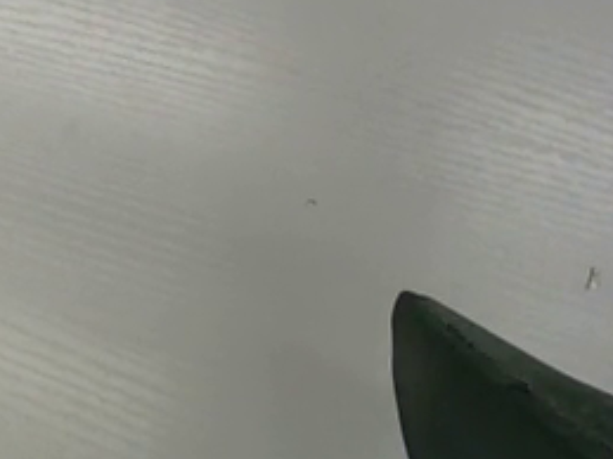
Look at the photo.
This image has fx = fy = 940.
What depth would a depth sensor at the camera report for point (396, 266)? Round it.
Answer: It's 31 cm away.
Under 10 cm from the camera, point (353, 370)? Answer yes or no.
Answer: No.
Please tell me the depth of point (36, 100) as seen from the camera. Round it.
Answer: The depth is 33 cm.
